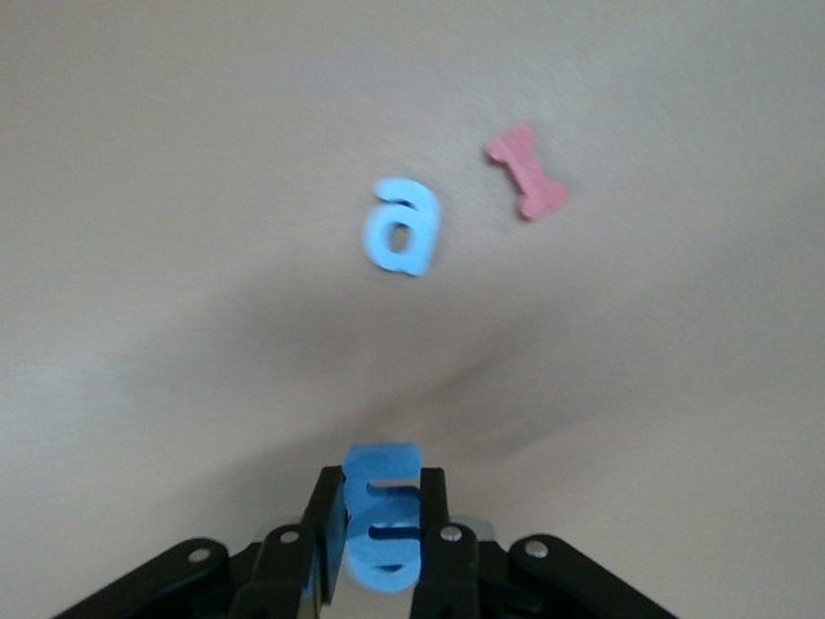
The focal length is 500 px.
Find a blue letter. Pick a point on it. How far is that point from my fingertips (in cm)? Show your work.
Where the fingertips would meet: at (382, 493), depth ≈ 16.4 cm
Blue letter: at (382, 513), depth ≈ 14.2 cm
Forward = object depth − fingertip depth = 14.2 − 16.4 = -2.2 cm
Right of the fingertips ≈ 0.1 cm
Down from the fingertips ≈ -0.2 cm
Distance = √(forward² + right² + down²) = √((-2.2)² + 0.1² + (-0.2)²) = 2.2 cm
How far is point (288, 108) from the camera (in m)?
0.175
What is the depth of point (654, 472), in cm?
19.1
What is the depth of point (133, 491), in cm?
19.4
